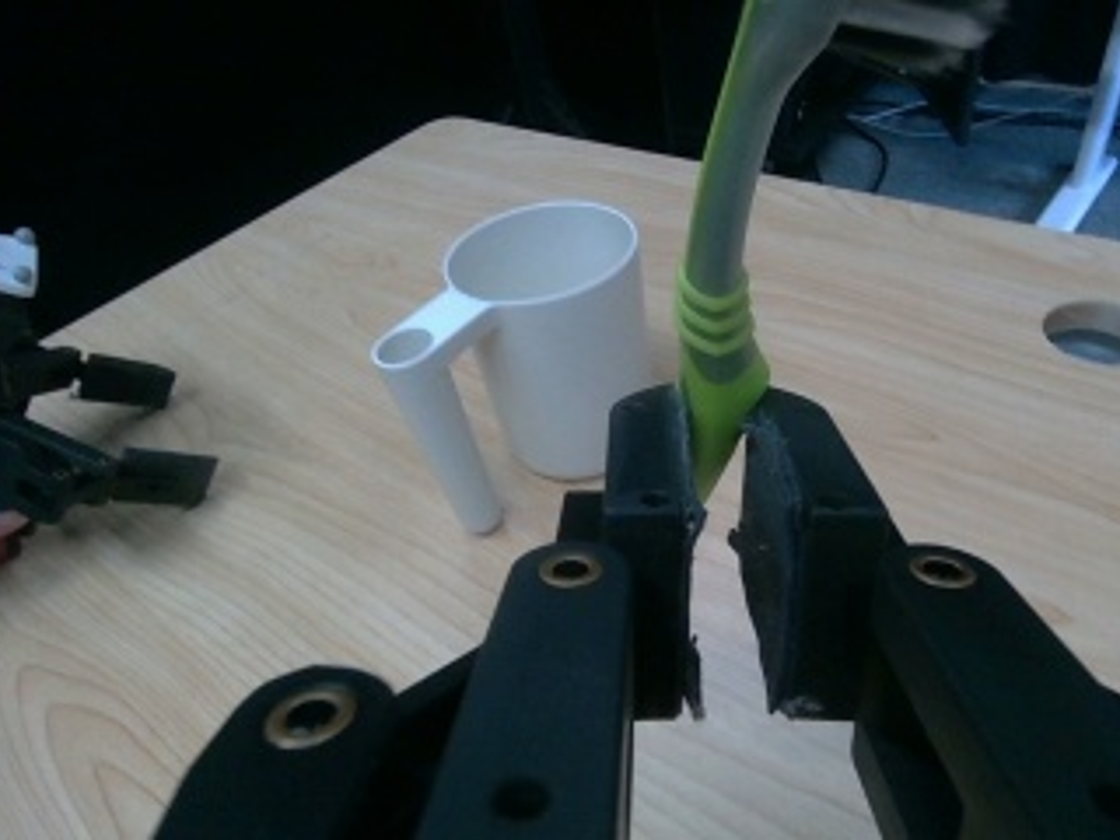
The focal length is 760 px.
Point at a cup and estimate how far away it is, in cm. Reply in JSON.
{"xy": [537, 306], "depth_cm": 26.5}
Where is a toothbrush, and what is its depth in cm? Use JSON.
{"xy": [782, 43], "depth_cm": 7.4}
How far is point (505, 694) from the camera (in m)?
0.06
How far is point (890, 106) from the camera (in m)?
1.95
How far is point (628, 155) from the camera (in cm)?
56.8
